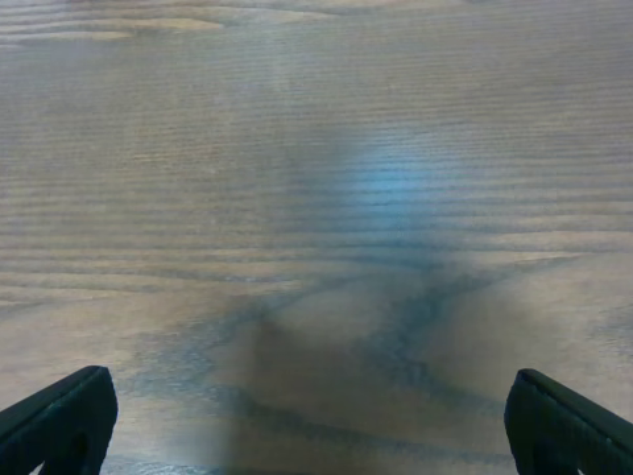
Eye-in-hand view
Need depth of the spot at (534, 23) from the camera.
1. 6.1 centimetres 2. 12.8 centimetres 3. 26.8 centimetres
3. 26.8 centimetres

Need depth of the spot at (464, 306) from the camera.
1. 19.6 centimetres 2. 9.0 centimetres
1. 19.6 centimetres

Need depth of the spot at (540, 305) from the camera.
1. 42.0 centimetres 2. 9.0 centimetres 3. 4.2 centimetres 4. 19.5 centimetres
4. 19.5 centimetres

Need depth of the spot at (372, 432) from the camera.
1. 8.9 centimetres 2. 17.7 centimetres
2. 17.7 centimetres

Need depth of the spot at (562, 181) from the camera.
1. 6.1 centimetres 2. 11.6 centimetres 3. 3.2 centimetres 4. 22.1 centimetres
4. 22.1 centimetres

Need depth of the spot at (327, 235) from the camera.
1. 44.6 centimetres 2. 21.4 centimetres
2. 21.4 centimetres

